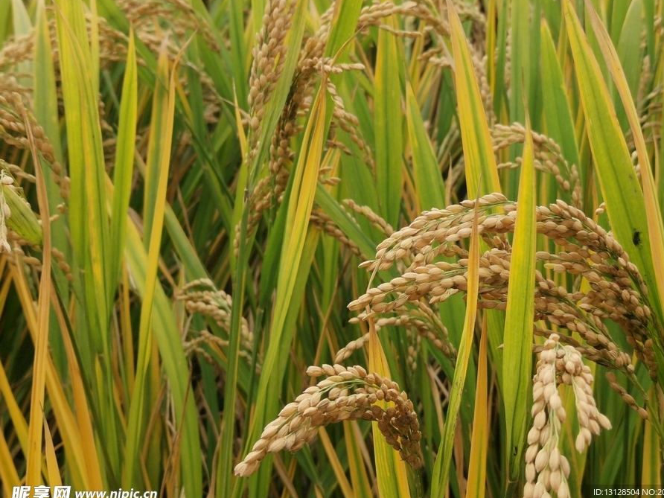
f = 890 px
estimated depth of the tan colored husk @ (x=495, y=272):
30cm
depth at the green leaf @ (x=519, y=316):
29cm
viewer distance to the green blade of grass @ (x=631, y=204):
32cm
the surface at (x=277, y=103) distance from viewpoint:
34cm
